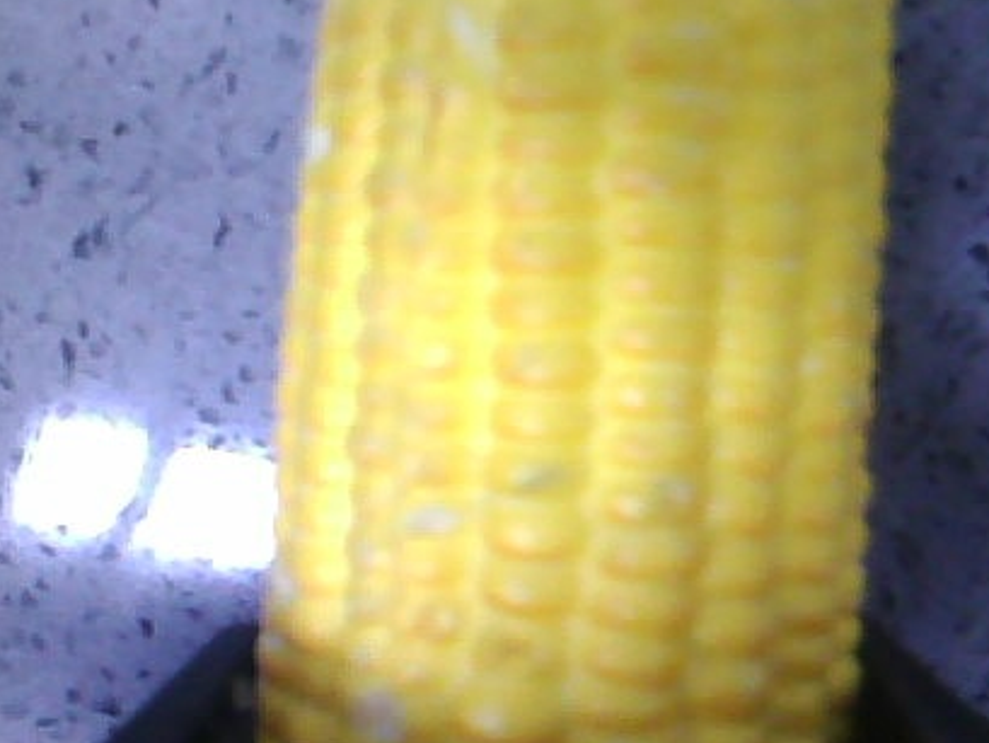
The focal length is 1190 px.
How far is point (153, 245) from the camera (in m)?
0.13
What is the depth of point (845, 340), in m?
0.09
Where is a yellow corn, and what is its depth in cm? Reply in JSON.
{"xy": [557, 649], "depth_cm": 7.8}
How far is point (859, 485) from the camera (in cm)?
9.0
